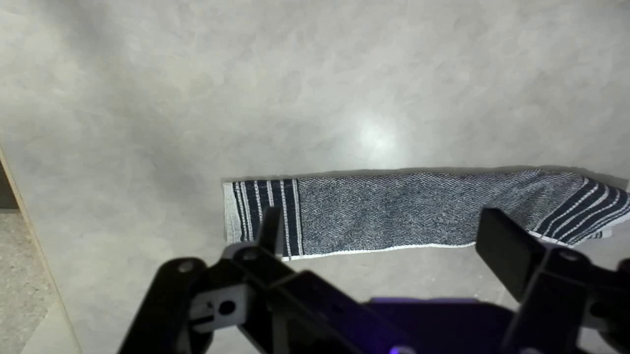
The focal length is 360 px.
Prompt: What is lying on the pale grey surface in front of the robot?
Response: A dark, striped folded cloth that looks like a towel is lying on the pale grey surface.

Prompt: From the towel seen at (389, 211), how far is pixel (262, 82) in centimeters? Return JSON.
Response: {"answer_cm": 27.8}

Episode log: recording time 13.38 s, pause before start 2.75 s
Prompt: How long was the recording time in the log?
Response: The recording time was 13.38 s.

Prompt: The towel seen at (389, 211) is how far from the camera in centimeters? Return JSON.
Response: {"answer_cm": 57.6}

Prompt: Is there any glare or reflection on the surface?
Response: Yes, a soft bright spot of reflected light shows on the surface near the middle of the photo.

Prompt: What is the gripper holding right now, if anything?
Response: Nothing, its jaws are apart

